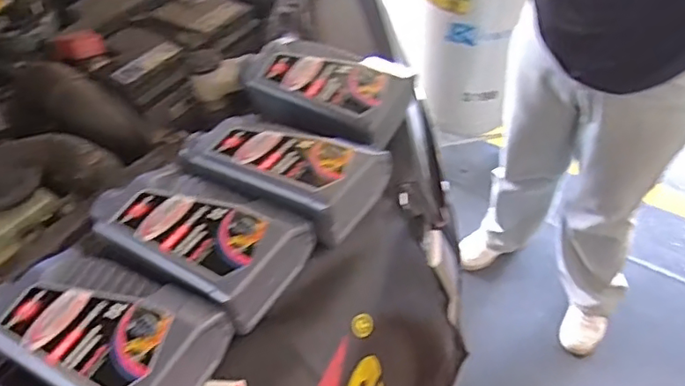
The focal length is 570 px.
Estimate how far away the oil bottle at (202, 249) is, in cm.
57.1
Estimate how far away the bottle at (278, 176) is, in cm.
62.8
